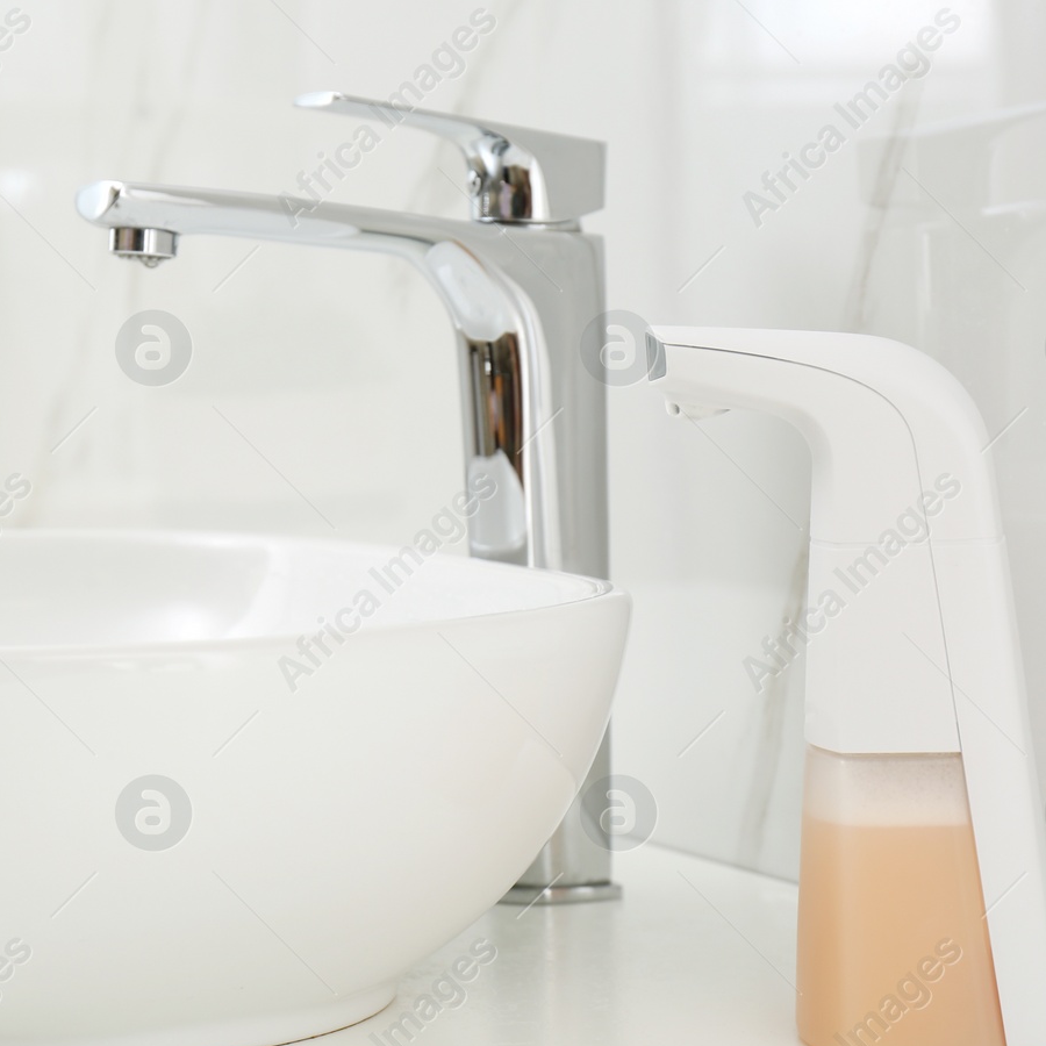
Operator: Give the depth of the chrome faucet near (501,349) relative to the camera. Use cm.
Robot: 82.3 centimeters
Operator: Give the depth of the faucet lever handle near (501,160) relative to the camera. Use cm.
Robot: 82.1 centimeters
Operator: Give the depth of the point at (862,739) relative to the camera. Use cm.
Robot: 68.3 centimeters
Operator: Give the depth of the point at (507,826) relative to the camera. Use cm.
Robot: 69.4 centimeters
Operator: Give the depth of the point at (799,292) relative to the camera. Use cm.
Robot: 83.4 centimeters
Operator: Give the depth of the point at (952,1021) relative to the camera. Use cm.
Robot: 68.5 centimeters
